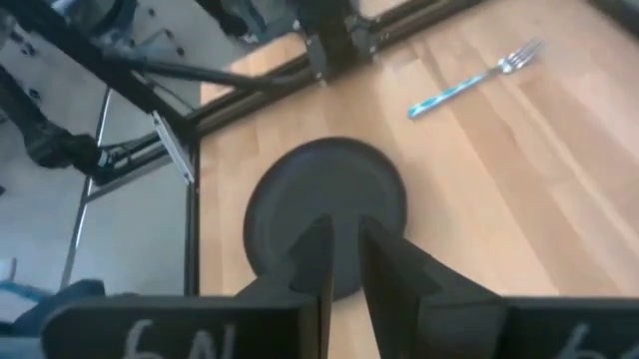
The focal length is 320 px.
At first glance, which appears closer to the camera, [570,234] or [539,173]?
[570,234]

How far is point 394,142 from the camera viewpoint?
507 millimetres

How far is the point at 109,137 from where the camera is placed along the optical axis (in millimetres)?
2515

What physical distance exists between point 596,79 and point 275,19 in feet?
6.86

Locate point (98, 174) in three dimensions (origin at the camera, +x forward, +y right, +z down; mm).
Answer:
(730, -499, -12)

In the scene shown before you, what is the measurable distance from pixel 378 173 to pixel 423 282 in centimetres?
42.3

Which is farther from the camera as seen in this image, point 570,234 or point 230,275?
point 230,275

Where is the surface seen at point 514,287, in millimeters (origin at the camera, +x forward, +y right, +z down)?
(359, 219, 121)

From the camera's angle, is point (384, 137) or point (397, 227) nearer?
point (397, 227)

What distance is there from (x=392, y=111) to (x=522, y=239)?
26.8 cm

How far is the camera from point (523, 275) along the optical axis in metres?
0.36

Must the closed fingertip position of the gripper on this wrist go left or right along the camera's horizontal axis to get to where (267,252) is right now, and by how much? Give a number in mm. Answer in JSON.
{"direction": "left", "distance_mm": 89}

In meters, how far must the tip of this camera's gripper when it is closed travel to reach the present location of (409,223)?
0.35

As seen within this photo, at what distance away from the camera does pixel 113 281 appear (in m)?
1.81

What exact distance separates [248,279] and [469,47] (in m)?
0.52

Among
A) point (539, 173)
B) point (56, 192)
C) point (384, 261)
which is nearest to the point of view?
point (384, 261)

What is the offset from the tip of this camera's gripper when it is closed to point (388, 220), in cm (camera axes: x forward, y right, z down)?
(33.1, 8.5, 3.8)

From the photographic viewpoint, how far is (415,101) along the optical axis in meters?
0.53

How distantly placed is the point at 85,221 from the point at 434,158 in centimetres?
246.2

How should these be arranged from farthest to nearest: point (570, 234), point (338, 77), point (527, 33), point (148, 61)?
1. point (338, 77)
2. point (148, 61)
3. point (527, 33)
4. point (570, 234)

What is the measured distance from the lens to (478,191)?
42.2cm

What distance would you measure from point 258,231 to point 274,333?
49.1 cm

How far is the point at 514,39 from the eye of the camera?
504 mm

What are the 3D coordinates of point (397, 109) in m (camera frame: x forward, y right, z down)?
(0.533, 0.130, -0.115)

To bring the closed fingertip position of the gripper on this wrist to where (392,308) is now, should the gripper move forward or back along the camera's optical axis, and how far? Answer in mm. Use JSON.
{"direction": "back", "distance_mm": 35}

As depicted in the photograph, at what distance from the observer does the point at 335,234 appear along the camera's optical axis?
0.47 metres

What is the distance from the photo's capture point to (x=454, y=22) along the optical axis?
1.865 ft
